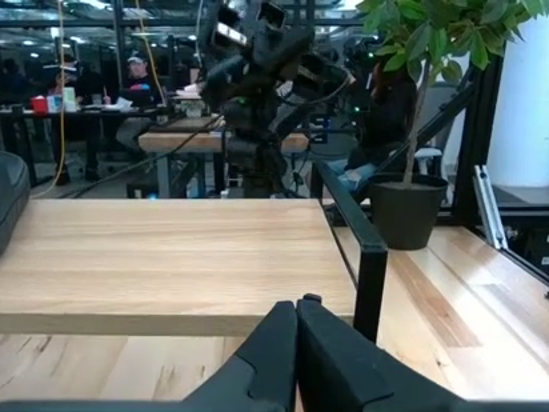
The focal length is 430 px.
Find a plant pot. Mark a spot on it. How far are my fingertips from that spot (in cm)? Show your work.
Where the fingertips would meet: at (299, 319), depth ≈ 11.0 cm
Plant pot: at (405, 204), depth ≈ 61.9 cm
Forward = object depth − fingertip depth = 61.9 − 11.0 = 50.9 cm
Right of the fingertips ≈ 20.0 cm
Down from the fingertips ≈ -7.6 cm
Straight-line distance = √(forward² + right² + down²) = √(50.9² + 20.0² + (-7.6)²) = 55.2 cm
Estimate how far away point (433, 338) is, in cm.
42.4
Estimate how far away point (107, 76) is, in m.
3.13
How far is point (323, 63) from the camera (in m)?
0.62
